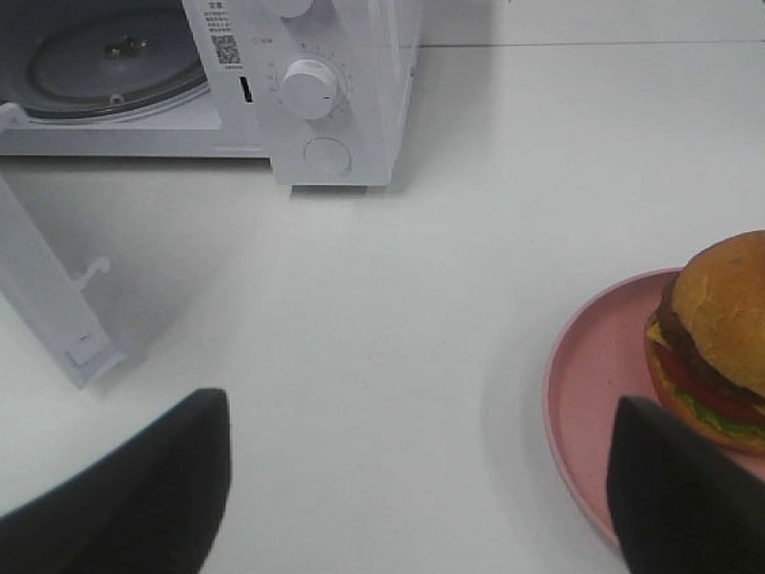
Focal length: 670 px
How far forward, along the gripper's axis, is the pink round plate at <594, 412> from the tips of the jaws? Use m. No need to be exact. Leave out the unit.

0.23

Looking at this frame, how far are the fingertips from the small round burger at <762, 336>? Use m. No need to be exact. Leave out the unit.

0.25

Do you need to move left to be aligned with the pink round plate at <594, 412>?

no

